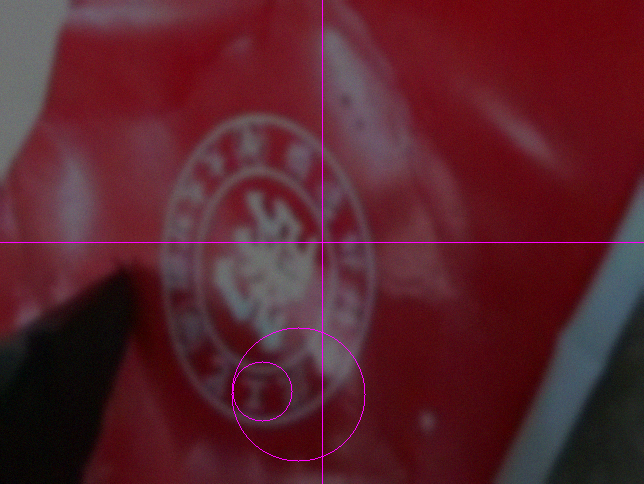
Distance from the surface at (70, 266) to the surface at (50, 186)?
I get 0.5 inches.

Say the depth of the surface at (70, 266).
I'd say 5.2 inches.

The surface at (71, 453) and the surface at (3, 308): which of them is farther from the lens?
Probably the surface at (3, 308).

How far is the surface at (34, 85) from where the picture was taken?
5.4 inches, roughly.

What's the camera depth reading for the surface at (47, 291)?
Looks like 5.3 inches.

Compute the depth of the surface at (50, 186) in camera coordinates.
I'd say 5.3 inches.

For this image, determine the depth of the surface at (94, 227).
About 5.1 inches.

